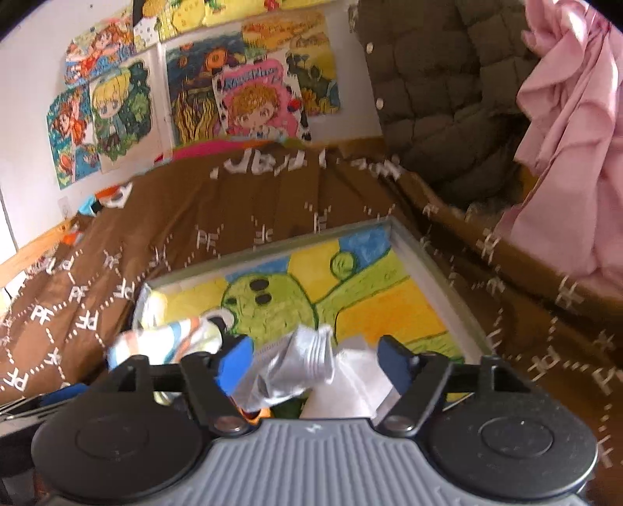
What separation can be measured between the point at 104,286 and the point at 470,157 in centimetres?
62.7

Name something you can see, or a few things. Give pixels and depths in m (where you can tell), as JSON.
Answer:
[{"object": "crumpled grey face mask", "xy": [299, 366], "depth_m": 0.186}, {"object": "bed", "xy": [272, 201], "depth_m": 0.426}, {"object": "towel", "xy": [166, 339], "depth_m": 0.254}, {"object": "pink cloth", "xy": [572, 136]}]

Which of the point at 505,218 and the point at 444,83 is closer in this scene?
the point at 505,218

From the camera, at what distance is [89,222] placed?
633 millimetres

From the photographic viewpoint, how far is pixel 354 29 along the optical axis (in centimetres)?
55.6

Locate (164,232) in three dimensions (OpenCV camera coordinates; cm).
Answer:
(-23.4, -5.9, 40.6)

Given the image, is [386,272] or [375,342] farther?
[386,272]

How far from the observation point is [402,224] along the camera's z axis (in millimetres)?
375

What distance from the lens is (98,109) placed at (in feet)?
2.244

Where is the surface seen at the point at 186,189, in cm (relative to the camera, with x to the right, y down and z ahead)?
(-22.0, -13.9, 44.7)

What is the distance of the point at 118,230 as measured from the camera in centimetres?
41.8

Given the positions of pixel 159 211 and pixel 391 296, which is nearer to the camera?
pixel 391 296

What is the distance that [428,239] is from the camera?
37.0 cm

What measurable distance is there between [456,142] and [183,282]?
49.4cm

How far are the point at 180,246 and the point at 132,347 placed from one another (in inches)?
8.36

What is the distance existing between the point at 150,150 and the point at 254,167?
57.9 cm

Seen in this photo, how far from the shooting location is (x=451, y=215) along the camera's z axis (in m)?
0.334

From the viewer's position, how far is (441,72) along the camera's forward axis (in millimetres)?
410
